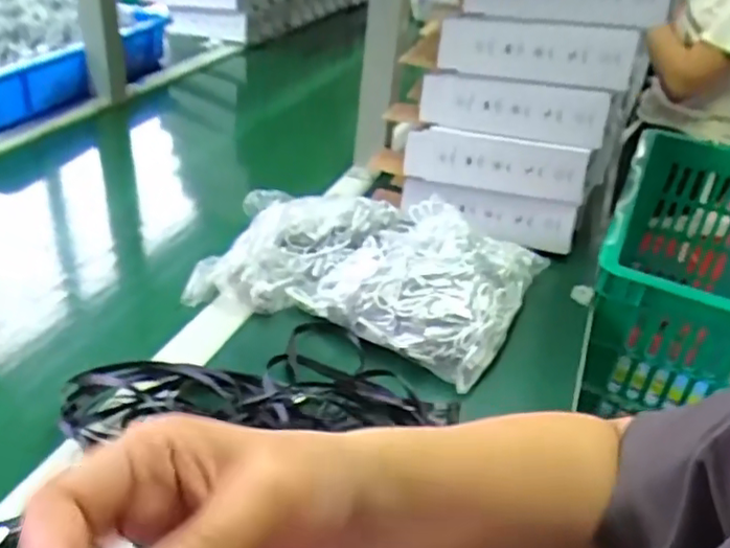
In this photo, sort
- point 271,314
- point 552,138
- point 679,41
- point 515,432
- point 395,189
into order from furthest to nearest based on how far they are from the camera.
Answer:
1. point 679,41
2. point 395,189
3. point 552,138
4. point 271,314
5. point 515,432

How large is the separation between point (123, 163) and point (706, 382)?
89.7 cm

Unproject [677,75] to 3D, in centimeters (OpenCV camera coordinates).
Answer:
(63.0, -40.0, 132.2)

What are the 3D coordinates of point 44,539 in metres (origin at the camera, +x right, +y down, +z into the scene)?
(-0.086, 0.071, 0.176)

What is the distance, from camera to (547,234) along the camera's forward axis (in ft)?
2.365

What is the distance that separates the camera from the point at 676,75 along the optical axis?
132.3 cm

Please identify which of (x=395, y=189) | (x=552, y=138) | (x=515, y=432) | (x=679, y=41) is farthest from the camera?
(x=679, y=41)

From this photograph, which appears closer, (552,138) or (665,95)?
(552,138)

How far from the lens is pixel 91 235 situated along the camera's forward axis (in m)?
1.162

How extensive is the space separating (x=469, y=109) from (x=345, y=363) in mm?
330

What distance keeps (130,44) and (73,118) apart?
0.298 m

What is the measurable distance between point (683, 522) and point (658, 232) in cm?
84.6

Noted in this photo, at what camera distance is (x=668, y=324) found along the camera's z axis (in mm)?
649

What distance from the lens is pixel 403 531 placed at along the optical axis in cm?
28.2

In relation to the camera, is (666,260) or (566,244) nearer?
(566,244)

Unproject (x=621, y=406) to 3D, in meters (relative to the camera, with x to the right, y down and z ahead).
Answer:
(0.278, 0.143, 0.709)

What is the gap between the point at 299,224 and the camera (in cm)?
67.0

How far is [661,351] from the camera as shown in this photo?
0.667 m

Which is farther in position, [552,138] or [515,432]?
[552,138]

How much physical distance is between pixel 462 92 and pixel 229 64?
75.5 centimetres

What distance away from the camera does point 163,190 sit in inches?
61.32

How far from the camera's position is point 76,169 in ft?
3.495

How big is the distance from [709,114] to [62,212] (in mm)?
1270
